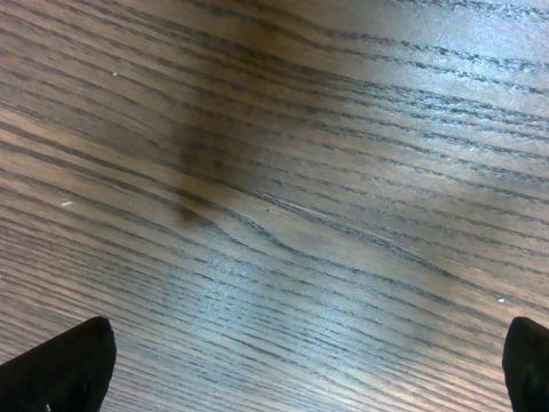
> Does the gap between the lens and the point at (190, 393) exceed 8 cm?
yes
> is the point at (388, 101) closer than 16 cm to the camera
yes
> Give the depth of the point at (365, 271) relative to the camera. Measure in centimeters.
11.9
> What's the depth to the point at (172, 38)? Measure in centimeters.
10.3
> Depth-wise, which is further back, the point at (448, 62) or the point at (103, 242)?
point at (103, 242)
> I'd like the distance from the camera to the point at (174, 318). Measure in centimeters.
13.8
